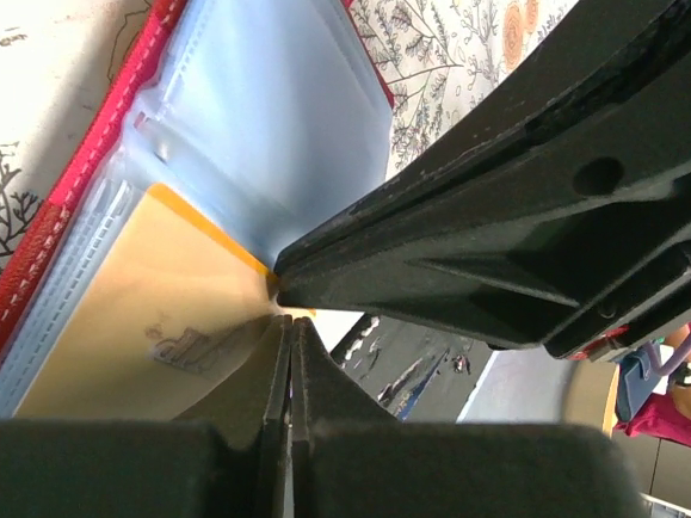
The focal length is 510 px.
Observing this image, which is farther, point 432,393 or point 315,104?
point 432,393

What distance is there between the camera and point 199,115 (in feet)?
0.376

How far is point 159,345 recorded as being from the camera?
0.111 meters

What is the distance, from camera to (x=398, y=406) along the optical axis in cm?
24.9

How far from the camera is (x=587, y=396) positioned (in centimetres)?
63.2

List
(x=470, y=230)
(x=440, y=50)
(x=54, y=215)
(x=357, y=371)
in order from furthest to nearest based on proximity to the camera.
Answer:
1. (x=440, y=50)
2. (x=357, y=371)
3. (x=470, y=230)
4. (x=54, y=215)

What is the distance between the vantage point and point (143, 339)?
10.7 cm

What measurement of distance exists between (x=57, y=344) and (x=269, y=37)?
0.089 meters

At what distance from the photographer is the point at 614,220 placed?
0.130m

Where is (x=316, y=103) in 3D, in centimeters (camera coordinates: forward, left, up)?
(15.0, 0.9, 4.6)

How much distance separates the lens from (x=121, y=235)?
0.323 feet

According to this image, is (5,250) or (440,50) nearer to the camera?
(5,250)

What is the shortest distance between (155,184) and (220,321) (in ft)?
0.129

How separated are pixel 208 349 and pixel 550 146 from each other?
9.2cm

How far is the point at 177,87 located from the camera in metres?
0.108

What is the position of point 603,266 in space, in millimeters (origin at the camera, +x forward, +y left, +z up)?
(134, -64, -2)

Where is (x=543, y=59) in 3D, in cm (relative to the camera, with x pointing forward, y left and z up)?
(12.6, -4.7, 4.8)

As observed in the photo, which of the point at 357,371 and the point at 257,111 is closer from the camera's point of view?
the point at 257,111

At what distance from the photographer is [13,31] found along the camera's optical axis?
0.089 m

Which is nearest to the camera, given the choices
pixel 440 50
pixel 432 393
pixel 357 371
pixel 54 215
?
pixel 54 215

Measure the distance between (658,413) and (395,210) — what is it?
1.599m

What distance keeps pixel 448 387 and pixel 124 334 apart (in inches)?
8.73

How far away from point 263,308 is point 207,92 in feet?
0.190
